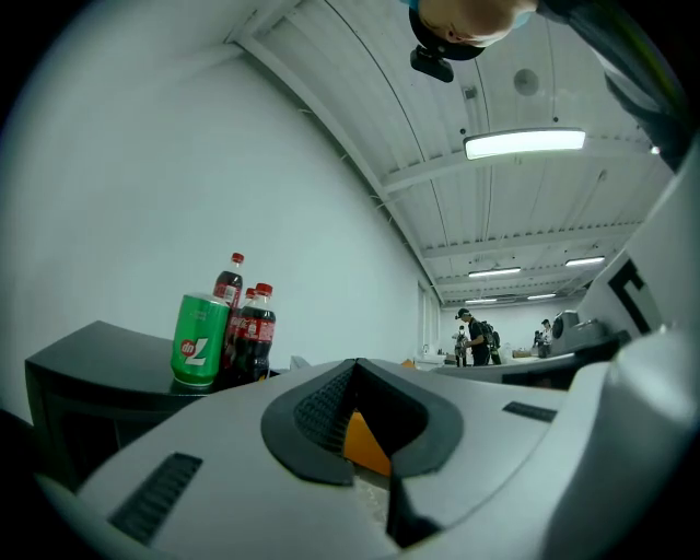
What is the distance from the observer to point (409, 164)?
1.535m

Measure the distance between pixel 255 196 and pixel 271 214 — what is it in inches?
5.05

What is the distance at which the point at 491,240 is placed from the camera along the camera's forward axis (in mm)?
2402

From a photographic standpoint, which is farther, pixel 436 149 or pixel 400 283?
pixel 400 283

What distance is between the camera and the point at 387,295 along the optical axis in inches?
75.66

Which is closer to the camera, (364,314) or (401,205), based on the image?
(364,314)

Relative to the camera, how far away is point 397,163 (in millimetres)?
1548

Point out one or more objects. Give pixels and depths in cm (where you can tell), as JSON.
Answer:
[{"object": "cola bottles", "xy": [259, 327], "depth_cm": 21.8}, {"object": "can", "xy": [198, 341]}]

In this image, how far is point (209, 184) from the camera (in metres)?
0.529

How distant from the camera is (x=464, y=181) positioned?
155.7cm

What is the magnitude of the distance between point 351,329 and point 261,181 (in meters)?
1.170

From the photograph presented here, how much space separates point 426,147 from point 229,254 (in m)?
1.868

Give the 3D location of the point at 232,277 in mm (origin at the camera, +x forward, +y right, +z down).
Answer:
(314, -260, -3)

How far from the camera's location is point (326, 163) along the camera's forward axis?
123.0 centimetres

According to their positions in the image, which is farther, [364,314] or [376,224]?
[376,224]

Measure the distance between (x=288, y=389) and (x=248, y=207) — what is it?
0.879 m

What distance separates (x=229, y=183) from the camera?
0.604 metres

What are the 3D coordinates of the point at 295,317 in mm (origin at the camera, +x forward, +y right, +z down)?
(871, -311, 216)
